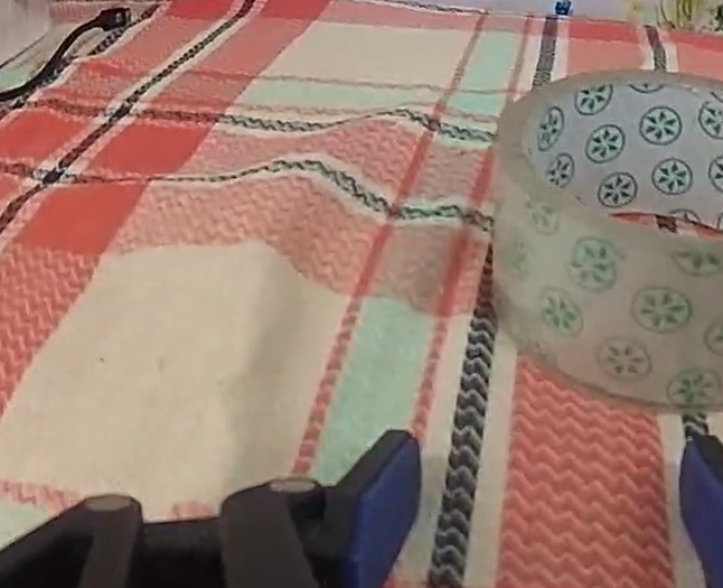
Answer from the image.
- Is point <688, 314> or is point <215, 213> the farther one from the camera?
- point <215, 213>
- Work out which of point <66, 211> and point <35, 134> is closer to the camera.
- point <66, 211>
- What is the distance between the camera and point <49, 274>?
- ~8.5 inches
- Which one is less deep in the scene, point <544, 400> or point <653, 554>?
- point <653, 554>
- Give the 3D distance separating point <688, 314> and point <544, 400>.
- ~1.5 inches
